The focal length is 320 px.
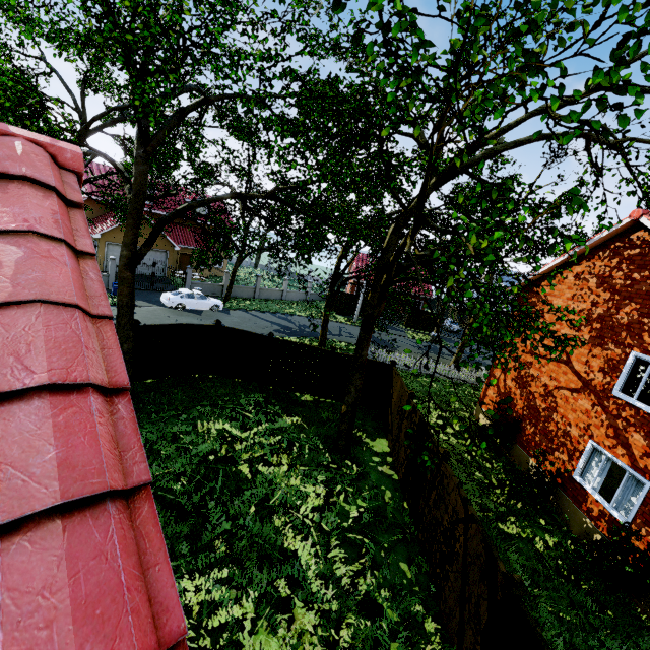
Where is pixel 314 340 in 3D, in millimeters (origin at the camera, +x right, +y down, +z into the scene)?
(-795, 1173, 24219)

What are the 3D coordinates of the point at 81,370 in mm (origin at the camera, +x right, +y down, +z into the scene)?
(-961, 179, 1284)

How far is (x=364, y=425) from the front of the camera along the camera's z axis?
13852mm

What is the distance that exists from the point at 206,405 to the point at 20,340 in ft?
39.5

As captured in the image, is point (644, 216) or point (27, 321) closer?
point (27, 321)

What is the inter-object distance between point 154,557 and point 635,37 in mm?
4789

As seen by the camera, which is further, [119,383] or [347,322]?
[347,322]

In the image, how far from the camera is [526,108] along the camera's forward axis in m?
3.40

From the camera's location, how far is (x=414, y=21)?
8.98ft

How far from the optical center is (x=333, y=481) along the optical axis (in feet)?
33.3

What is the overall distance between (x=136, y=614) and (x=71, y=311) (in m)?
1.19

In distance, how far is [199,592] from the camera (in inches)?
247

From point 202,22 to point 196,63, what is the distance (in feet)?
3.61

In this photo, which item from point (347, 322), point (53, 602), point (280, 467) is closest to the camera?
point (53, 602)

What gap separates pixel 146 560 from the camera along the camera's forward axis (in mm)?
1086

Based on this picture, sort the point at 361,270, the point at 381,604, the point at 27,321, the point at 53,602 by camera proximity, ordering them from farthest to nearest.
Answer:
the point at 361,270, the point at 381,604, the point at 27,321, the point at 53,602

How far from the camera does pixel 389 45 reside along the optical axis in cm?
365

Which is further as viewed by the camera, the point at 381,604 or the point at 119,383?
the point at 381,604

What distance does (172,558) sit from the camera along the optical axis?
6.88 metres

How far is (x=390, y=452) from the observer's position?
12109 mm

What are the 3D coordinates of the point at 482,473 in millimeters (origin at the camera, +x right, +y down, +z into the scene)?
(5865, 5526, 12070)

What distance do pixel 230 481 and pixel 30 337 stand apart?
9365 mm

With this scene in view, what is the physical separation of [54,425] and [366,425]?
13.6m
